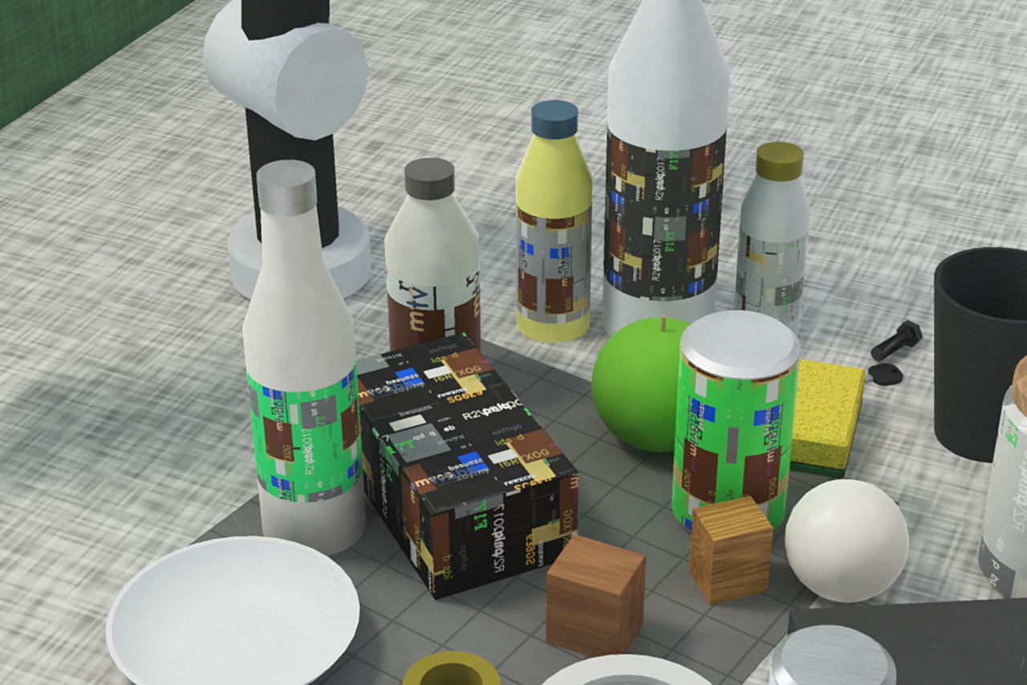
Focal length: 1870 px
Operator: hey which is further back, the bottle near 554,228 or the box near 460,467
Answer in JSON.
Robot: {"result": "bottle"}
Operator: Given 200 cm, is the block near 594,597 nearer the camera than that? Answer in JSON.
Robot: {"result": true}
Operator: The point at 476,453: less than 80 cm from camera? Answer in JSON.
Robot: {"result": false}
Operator: Find the depth of the point at 600,220. Use centimeters. Answer in JSON.
Robot: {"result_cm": 138.5}
Operator: Roughly how far is the box near 460,467 from the point at 397,358 in the actual scene? Use centimeters. Answer in JSON.
Robot: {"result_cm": 11.6}
Operator: Identify the one closer to the camera: the point at 397,358 or the point at 730,117. Answer in JSON.
Robot: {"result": "point at 397,358"}
